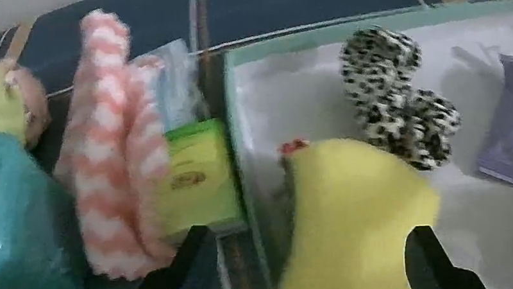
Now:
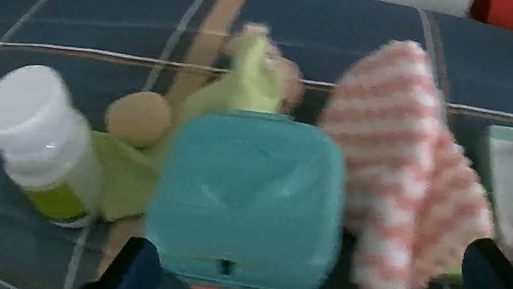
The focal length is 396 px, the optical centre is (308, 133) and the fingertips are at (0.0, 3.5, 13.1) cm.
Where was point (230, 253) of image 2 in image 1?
out of view
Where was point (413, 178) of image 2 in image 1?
[95, 142]
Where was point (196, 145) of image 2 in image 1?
out of view
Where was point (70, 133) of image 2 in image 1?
out of view
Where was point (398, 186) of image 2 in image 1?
[84, 156]
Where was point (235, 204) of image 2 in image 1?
out of view
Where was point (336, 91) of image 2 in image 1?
[74, 87]
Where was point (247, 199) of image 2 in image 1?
out of view
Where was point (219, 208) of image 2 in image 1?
out of view
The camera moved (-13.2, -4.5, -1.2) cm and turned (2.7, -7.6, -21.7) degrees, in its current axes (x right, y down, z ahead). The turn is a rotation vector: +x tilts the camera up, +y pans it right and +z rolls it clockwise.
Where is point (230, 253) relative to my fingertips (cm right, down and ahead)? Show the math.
In image 1: out of view, so can't triangulate
Depth ≈ 14.8 cm
Right of the camera ≈ -3.1 cm
Down from the camera ≈ 4.7 cm
Offset = (right, down, depth) - fingertips = (-3.1, 4.7, 14.8) - (0.0, 3.5, 13.1) = (-3.1, 1.2, 1.7) cm
If I closed now, would that point be between the fingertips? maybe
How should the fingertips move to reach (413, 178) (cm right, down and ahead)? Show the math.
In image 1: (95, 142)
Lens distortion: too large to triangulate
Depth ≈ 19.8 cm
Right of the camera ≈ 5.4 cm
Down from the camera ≈ 2.3 cm
Offset = (right, down, depth) - fingertips = (5.4, 2.3, 19.8) - (0.0, 3.5, 13.1) = (5.4, -1.2, 6.7) cm
If I closed now, would that point be between the fingertips? no
